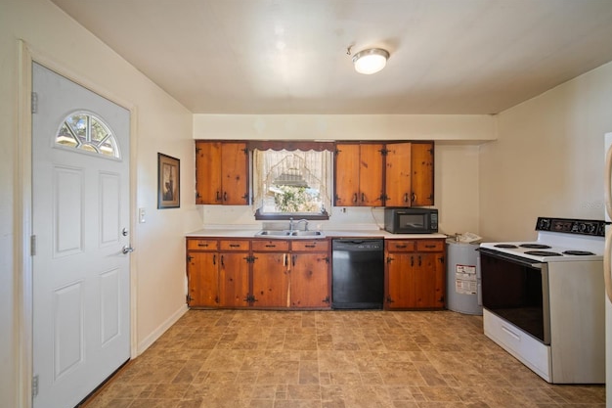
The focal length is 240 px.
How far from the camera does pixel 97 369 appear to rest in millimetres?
1769

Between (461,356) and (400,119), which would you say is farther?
(400,119)

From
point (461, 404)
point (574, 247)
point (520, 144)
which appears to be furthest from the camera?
point (520, 144)

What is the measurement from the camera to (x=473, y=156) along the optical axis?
12.1 ft

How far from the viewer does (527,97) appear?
2709 mm

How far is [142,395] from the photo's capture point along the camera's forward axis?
173 centimetres

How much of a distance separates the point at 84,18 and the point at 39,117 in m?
0.73

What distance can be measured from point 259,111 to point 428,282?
3.10m

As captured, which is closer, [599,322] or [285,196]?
[599,322]

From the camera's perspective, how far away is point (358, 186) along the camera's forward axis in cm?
335

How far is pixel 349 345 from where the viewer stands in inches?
92.4

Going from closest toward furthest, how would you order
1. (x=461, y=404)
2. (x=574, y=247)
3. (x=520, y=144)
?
(x=461, y=404)
(x=574, y=247)
(x=520, y=144)

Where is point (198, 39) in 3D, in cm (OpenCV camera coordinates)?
(-76, -118, 175)

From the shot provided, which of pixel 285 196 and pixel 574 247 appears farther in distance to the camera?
pixel 285 196

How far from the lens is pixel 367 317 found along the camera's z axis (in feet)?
9.59

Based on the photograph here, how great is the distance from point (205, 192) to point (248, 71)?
1789 mm

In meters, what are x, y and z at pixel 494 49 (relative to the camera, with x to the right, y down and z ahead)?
(1.43, -1.17, 1.85)

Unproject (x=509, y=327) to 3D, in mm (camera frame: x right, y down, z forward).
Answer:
(1857, 1122, 2212)

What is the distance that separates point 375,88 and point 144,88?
2.24 meters

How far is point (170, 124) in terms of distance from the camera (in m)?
2.74

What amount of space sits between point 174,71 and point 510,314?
12.3 ft

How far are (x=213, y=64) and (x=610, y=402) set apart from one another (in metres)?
3.55

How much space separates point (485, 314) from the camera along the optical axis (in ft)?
8.29
